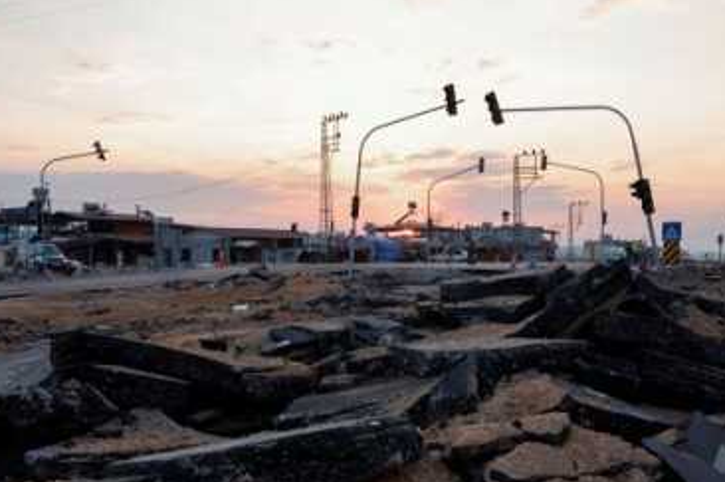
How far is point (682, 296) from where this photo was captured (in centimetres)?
866

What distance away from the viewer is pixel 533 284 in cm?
961

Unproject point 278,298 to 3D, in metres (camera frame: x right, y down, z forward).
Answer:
(-2.02, 1.42, 16.70)

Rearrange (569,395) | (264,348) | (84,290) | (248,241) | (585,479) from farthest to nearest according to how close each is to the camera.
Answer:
(248,241) > (84,290) > (264,348) > (569,395) > (585,479)

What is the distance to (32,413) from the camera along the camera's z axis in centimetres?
450

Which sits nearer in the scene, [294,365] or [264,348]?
[294,365]

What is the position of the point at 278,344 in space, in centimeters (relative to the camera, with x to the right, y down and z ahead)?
(-92, 114, 751)

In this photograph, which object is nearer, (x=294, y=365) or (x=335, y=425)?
(x=335, y=425)

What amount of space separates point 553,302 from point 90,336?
13.3 ft

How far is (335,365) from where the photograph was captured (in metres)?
6.48

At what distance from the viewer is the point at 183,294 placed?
752 inches

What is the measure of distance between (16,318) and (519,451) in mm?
12084

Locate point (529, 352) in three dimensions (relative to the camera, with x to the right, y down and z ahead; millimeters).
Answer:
(1393, 929, 5640)

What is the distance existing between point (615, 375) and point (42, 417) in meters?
4.27

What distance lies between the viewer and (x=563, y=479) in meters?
3.53

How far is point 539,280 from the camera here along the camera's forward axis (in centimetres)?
914

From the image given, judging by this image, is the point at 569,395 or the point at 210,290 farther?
the point at 210,290

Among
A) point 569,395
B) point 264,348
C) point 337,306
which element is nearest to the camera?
point 569,395

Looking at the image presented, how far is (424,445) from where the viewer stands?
410 centimetres

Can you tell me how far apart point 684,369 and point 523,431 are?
2.12 metres

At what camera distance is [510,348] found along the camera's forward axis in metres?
5.63

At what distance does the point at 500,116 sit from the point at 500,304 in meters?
15.7

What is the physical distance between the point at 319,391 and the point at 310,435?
94.6 inches
